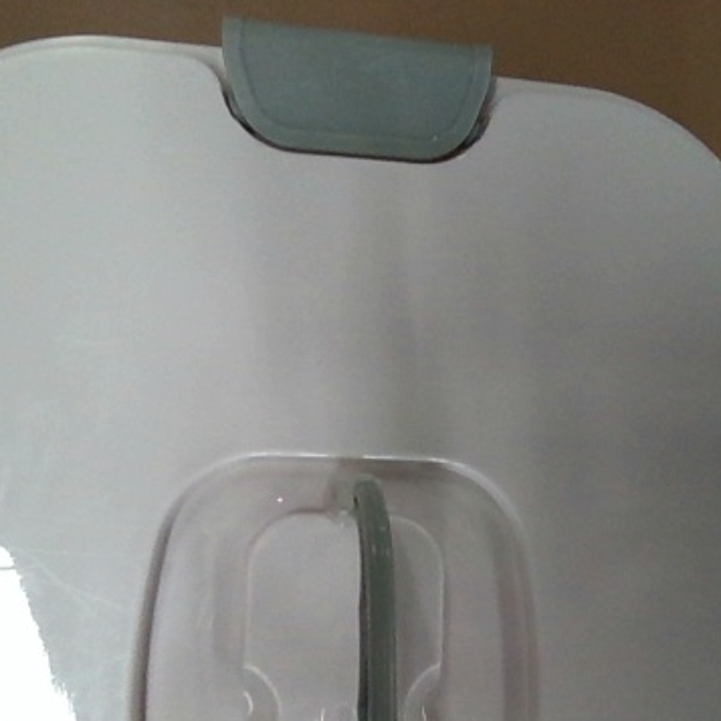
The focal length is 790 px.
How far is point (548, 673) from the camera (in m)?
0.199
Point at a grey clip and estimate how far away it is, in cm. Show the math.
Pixel: (324, 91)
Edges: (229, 80), (482, 109)
Apparent span = sqrt((482 - 229)^2 + (109 - 80)^2) = 255 px
Physical span: about 6.5 cm
Distance from the camera = focal length * physical span / apparent span = 790 * 6.5 / 255 = 20.1 cm
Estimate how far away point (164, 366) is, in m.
0.192
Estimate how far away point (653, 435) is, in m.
0.206
